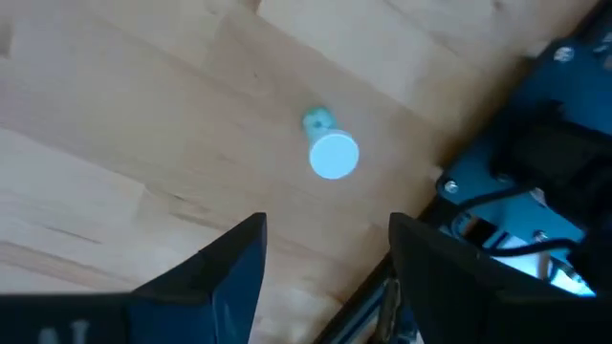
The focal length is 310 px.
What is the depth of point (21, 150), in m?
0.214
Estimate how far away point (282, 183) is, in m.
0.241
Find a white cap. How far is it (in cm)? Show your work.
Pixel: (335, 148)
Edge pixels: (314, 169), (355, 141)
Apparent span = √((355 − 314)² + (169 − 141)²) = 50 px
Real span ≈ 2.5 cm
Distance = focal length × real span ÷ apparent span = 310 × 2.5 ÷ 50 = 15.5 cm
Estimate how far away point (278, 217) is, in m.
0.255
